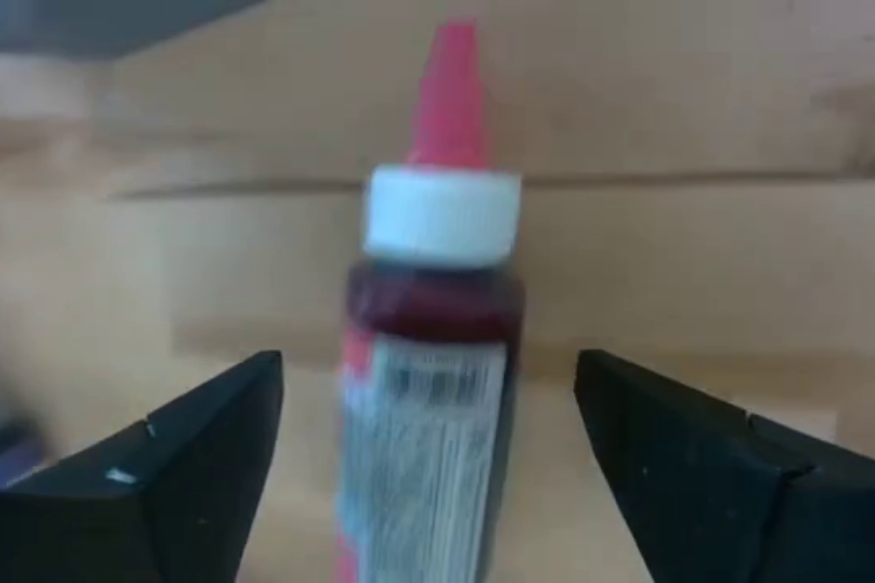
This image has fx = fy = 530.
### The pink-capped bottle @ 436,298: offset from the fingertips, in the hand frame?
0.3 centimeters left, 2.4 centimeters up, 1.4 centimeters back

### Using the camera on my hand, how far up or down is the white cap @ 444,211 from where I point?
3.8 centimeters up

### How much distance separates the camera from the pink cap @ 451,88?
roughly 10.4 centimeters

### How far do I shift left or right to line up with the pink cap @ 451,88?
0.1 centimeters right

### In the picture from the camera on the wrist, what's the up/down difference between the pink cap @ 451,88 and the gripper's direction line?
5.7 centimeters up

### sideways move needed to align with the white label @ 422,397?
0.6 centimeters left

